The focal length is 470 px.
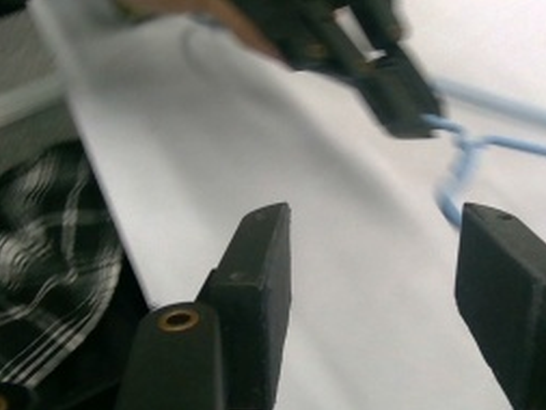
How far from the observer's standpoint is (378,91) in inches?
7.89

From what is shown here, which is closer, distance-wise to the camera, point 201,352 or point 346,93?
point 201,352

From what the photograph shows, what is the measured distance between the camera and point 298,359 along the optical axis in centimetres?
21.7

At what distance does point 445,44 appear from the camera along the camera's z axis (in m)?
0.310

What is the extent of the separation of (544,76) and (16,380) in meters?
0.346

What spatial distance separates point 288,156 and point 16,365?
174 mm

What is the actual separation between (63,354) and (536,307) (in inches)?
9.63

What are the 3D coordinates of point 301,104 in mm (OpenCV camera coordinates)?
(18, -62, 294)

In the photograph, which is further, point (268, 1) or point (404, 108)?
point (404, 108)

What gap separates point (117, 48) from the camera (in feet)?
1.092

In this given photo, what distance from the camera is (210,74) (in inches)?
12.33

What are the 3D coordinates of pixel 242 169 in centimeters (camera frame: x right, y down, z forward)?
(-1.6, -2.0, 27.4)

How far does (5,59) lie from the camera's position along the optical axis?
131.9 cm

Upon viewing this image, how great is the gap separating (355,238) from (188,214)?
91mm

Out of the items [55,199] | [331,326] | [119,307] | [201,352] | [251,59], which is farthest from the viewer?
[55,199]

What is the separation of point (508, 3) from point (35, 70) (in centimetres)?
125.6

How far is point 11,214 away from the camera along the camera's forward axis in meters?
0.363

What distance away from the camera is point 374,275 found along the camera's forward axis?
0.764ft

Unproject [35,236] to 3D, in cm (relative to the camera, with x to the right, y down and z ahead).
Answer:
(-16.1, 2.2, 34.2)

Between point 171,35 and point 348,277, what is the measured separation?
211mm

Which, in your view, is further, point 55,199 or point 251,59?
point 55,199

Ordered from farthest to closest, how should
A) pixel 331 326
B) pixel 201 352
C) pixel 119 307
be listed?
1. pixel 119 307
2. pixel 331 326
3. pixel 201 352

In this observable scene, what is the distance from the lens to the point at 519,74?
0.291m
